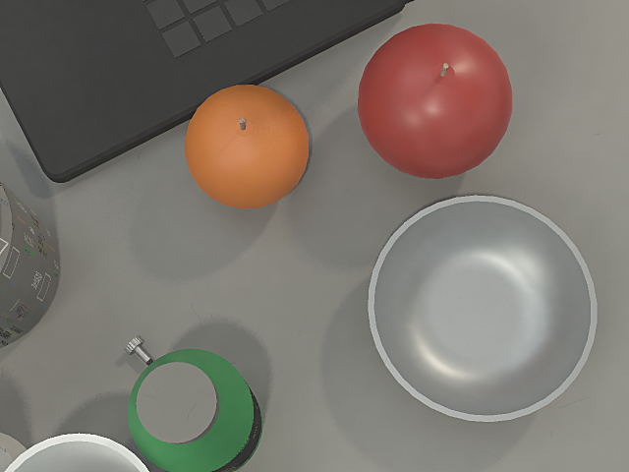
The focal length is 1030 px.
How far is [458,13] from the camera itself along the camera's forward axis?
578 millimetres

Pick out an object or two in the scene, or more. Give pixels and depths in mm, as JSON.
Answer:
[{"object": "bowl", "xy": [482, 308], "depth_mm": 535}, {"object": "bottle", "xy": [195, 413], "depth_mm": 385}]

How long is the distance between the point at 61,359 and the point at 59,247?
5.9 centimetres

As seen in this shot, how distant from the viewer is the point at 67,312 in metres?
0.538

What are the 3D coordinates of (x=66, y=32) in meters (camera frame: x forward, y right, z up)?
(0.562, -0.135, 0.110)

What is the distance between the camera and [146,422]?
38.5 centimetres

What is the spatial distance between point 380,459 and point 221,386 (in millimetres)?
140

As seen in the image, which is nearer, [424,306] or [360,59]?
[424,306]

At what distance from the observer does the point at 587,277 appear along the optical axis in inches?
20.12

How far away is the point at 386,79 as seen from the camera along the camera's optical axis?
500 millimetres

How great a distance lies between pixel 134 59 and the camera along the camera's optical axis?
558 mm

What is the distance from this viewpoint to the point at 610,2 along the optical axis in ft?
1.903

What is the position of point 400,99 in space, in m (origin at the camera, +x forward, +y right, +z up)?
(0.495, 0.041, 0.065)

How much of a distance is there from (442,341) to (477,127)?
11.2 cm

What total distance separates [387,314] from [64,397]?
0.170m

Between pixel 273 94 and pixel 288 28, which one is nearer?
pixel 273 94

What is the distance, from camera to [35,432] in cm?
52.3
